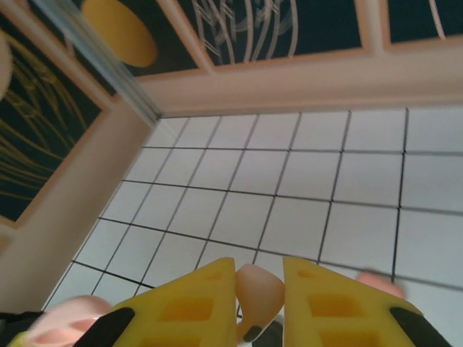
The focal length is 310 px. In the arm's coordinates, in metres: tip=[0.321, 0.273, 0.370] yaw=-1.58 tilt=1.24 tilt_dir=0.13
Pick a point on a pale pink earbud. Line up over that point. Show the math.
Pale pink earbud: at (258, 293)
Where the gripper would land: (262, 277)
Gap right in the picture ≈ -0.002 m
Gap up in the picture ≈ -0.004 m
Picture right, in the arm's axes = (cos(yaw), sin(yaw)) = (cos(-1.58), sin(-1.58)) = (-0.009, -1.000)
Picture up, in the arm's axes = (-sin(yaw), cos(yaw)) = (1.000, -0.009)
Move = gap right × picture right + gap up × picture up = -0.002 × (-0.009, -1.000) + (-0.004) × (1.000, -0.009) = (-0.004, 0.002) m
Target = tip + move = (0.321, 0.273) + (-0.004, 0.002) = (0.317, 0.275) m
Length of the move = √((-0.004)² + 0.002²) = 0.004 m
Lined up to begin with (within 0.02 m)? 0.004 < 0.02, so yes
